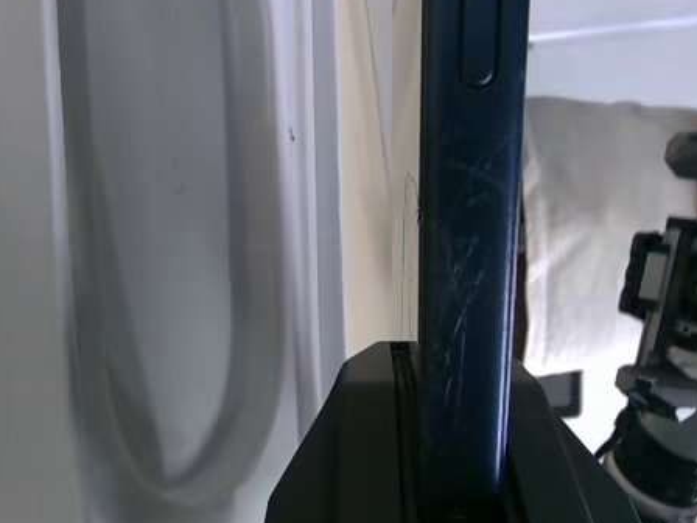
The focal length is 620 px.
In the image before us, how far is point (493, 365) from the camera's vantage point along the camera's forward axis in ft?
0.198

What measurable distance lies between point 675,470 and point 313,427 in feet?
1.205

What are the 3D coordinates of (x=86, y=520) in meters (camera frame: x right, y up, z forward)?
(-0.038, -0.038, 0.087)

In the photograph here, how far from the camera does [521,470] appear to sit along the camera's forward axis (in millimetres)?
63

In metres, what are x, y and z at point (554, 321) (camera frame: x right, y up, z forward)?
(0.237, -0.069, 0.693)

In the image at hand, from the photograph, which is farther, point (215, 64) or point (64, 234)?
point (215, 64)

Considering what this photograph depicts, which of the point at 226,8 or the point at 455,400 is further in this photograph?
the point at 226,8

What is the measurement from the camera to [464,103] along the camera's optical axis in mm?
61

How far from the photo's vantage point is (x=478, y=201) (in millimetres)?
60

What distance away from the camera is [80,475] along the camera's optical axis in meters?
0.087

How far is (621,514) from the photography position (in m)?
0.063

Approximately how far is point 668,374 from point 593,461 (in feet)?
0.648

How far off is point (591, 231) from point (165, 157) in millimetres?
631

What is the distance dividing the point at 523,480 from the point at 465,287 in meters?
0.021

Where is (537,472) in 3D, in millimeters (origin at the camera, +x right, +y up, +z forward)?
(20, -23, 63)

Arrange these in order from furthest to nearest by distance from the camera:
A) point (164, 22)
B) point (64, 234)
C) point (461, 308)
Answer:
point (164, 22), point (64, 234), point (461, 308)

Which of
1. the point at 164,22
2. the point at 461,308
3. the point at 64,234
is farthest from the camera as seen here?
the point at 164,22

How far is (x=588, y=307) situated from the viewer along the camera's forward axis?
0.691 meters

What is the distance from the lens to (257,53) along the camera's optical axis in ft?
0.562

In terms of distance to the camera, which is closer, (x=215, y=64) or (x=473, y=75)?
(x=473, y=75)

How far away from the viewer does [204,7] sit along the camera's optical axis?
15.5cm
